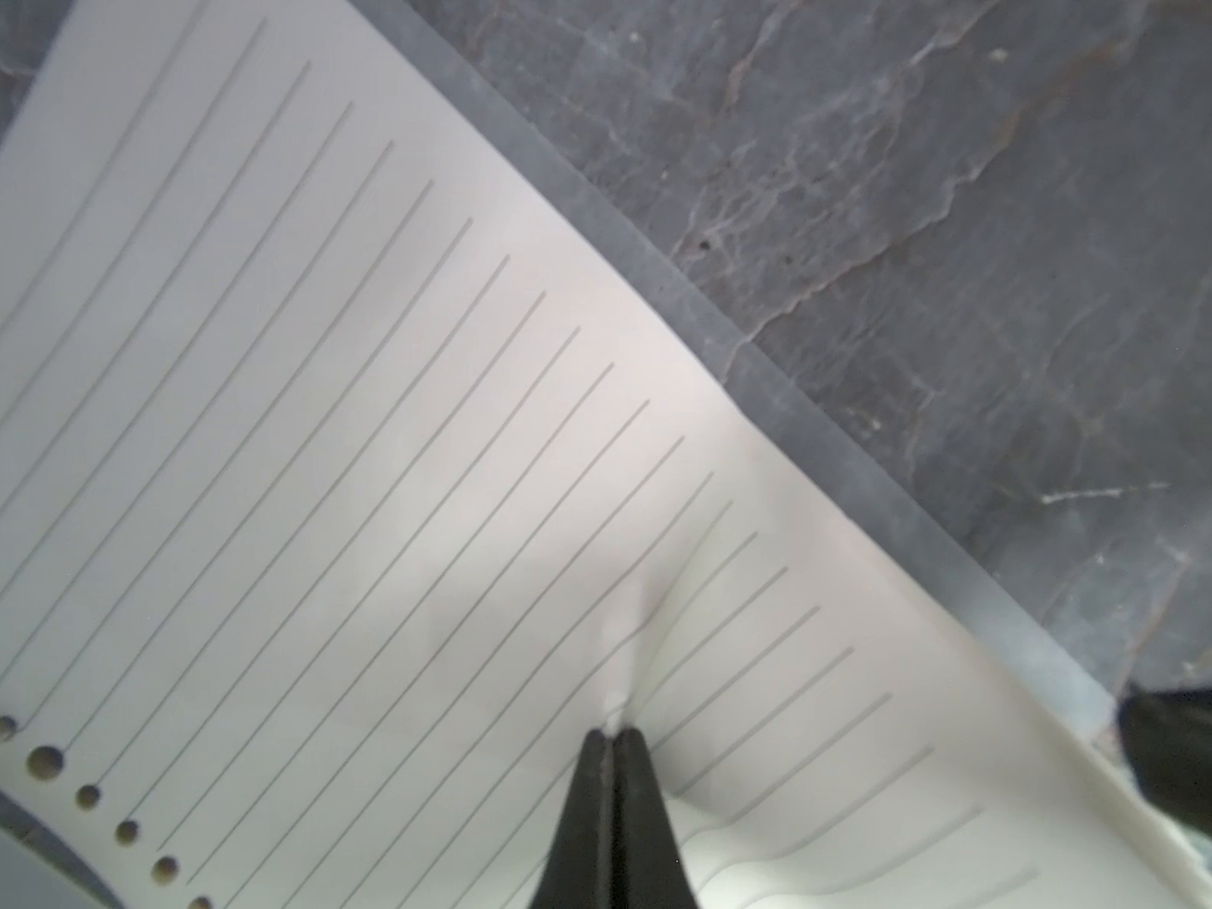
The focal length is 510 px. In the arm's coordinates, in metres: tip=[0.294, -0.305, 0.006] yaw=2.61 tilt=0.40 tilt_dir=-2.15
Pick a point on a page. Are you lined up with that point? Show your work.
Page: pixel (340, 509)
Where the gripper would land: (616, 747)
Gap right in the picture ≈ -0.049 m
Gap up in the picture ≈ 0.042 m
Picture right, in the arm's axes = (cos(yaw), sin(yaw)) = (cos(2.61), sin(2.61)) = (-0.862, 0.507)
Picture up, in the arm's axes = (-sin(yaw), cos(yaw)) = (-0.507, -0.862)
Move = gap right × picture right + gap up × picture up = -0.049 × (-0.862, 0.507) + 0.042 × (-0.507, -0.862) = (0.021, -0.061) m
Target = tip + move = (0.294, -0.305) + (0.021, -0.061) = (0.315, -0.366) m
Length of the move = √(0.021² + (-0.061)²) = 0.065 m
Lined up (within 0.02 m)? 0.065 ≥ 0.02, so no
